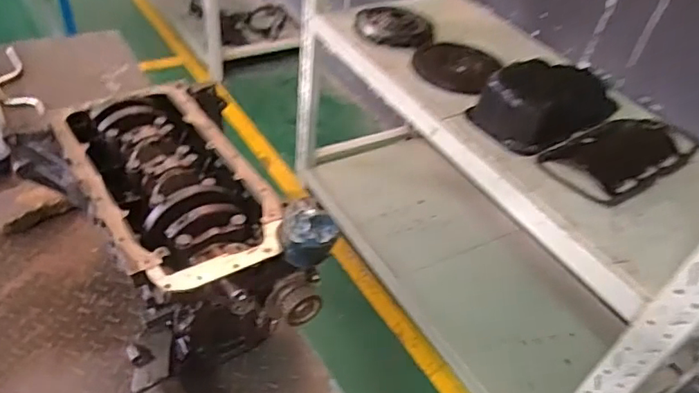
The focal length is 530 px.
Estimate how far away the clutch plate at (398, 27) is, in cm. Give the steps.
Endpoints: (353, 24), (434, 29)
Physical size ≈ 24.7 cm
Size in pixels = √((434 - 353)² + (29 - 24)²) = 81 px
Depth = focal length · physical size / size in pixels = 530 · 24.7 / 81 = 161.6 cm
